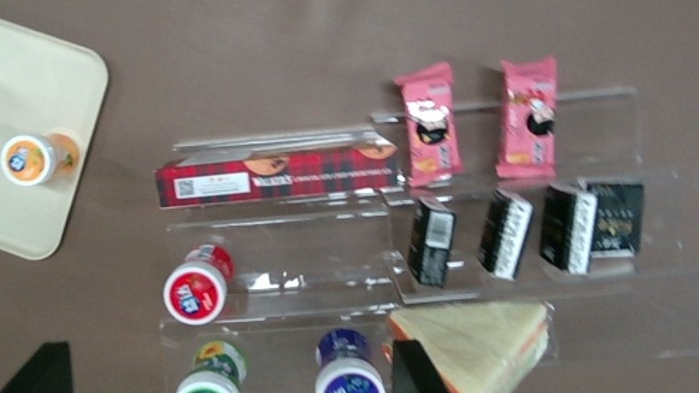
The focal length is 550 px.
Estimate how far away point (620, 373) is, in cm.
64.0
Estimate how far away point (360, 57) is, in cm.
62.9
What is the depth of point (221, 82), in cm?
64.2
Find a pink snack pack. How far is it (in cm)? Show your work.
Pixel: (433, 151)
Edges: (422, 70), (438, 179)
Span in pixels = sqrt((438 - 422)^2 + (179 - 70)^2) = 110 px
Real span: about 11.6 cm
Depth = focal length * real span / span in pixels = 550 * 11.6 / 110 = 58.0 cm
